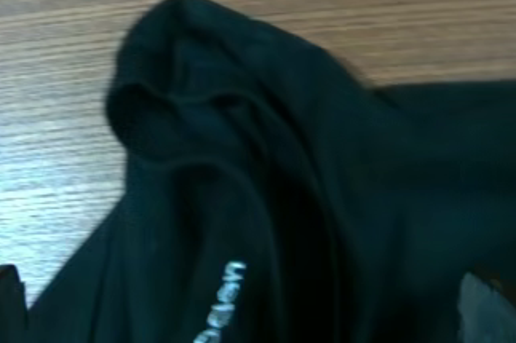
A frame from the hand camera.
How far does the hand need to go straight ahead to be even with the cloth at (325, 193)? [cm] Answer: That'd be 7.6 centimeters.
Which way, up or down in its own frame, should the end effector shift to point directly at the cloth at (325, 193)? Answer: For pointing at the cloth at (325, 193), the required vertical shift in the tool frame is down.
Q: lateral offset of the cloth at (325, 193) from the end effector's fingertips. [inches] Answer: For the cloth at (325, 193): 1.1 inches to the right.
